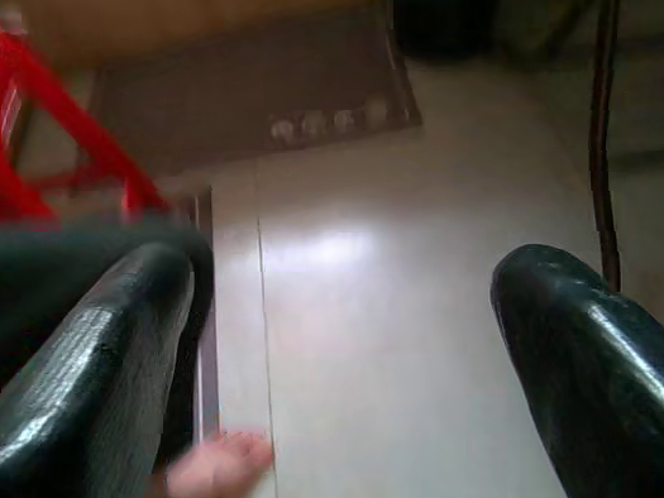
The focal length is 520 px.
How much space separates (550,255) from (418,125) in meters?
0.967

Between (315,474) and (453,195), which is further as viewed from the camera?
(453,195)

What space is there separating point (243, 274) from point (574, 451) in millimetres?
846

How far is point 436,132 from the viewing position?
39.41 inches

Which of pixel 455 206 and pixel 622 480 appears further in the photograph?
pixel 455 206

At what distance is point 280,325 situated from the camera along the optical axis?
2.756 ft

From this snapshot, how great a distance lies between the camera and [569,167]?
0.905 metres

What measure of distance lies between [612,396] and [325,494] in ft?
2.307

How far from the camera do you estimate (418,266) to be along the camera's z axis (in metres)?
0.856

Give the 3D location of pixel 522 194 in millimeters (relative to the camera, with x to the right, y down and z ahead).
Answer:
(325, -94, 890)

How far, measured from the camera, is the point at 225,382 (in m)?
0.800

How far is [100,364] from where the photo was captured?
63 mm

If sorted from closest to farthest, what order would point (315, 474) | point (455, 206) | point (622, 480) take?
point (622, 480) < point (315, 474) < point (455, 206)

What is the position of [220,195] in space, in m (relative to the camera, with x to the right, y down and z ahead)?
(-0.219, -0.106, 1.004)

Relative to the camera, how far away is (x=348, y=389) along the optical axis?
2.524 feet

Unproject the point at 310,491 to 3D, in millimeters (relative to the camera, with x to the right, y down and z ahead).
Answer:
(-30, 330, 697)

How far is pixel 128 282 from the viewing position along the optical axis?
8.0 centimetres

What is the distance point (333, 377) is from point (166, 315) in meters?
0.722

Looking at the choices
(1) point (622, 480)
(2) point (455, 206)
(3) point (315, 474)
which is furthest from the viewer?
(2) point (455, 206)

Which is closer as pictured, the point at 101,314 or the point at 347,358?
the point at 101,314

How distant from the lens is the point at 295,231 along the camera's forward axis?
3.054 ft

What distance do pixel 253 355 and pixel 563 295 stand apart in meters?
0.775

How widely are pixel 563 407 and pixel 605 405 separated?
11 millimetres
